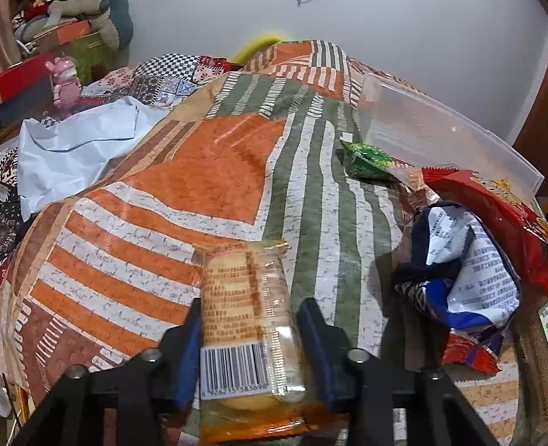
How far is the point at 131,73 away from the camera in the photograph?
779mm

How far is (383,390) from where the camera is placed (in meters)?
0.058

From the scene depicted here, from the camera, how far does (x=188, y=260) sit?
0.141 m

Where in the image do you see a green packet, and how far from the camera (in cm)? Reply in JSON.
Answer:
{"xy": [366, 160], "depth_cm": 21.1}

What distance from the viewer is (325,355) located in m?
0.077

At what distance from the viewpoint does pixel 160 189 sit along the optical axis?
0.168m

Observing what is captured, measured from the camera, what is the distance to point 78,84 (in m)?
0.630

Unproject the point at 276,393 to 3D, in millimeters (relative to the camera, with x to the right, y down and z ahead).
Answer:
(2, 57, 75)

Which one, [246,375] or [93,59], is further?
[93,59]

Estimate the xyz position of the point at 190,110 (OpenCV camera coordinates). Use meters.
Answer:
(-0.111, -0.154, 0.321)

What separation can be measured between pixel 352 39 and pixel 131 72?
1.228 metres

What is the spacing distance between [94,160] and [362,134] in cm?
46.0

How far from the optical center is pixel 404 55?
1.270 metres

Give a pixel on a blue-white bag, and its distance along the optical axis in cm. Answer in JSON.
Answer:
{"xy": [460, 270], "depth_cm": 8.7}

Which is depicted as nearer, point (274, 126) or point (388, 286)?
point (388, 286)

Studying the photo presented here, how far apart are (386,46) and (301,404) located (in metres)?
1.790

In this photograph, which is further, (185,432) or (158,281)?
(158,281)

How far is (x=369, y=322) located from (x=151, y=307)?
10.9 cm

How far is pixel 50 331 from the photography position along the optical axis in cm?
9.1

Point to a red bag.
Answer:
(499,215)
